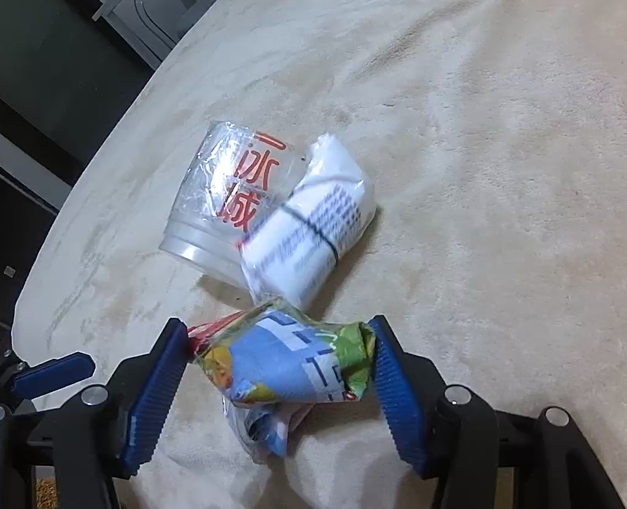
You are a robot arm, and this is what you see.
Between the cup at <222, 199> and the colourful snack wrapper at <287, 364>, the object deeper in the scene is the cup.
The nearer to the camera, of the surface at <203, 390> and the surface at <76, 119>, is the surface at <203, 390>.
The Euclidean distance from the cup at <222, 199> to the colourful snack wrapper at <287, 364> measures 3.8 inches.
The photo places the surface at <16, 31> at a depth of 32.2 inches.
